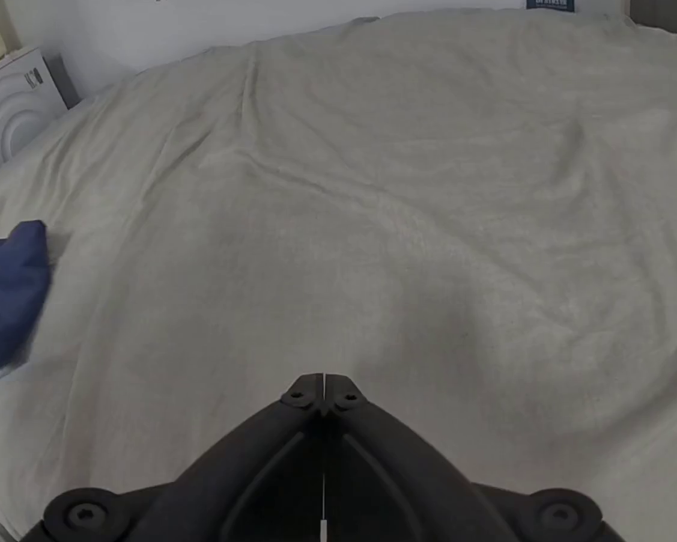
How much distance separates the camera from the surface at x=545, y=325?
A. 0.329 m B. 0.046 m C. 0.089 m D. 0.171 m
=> D.
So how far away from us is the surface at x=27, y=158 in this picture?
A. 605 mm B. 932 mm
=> A.
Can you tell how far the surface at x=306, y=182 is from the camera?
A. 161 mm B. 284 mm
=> B.
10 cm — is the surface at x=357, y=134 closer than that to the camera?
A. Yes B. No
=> B.
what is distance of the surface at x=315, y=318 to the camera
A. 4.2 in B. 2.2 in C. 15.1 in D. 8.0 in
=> D.
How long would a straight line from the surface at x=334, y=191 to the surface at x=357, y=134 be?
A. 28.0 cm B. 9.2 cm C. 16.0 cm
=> B.
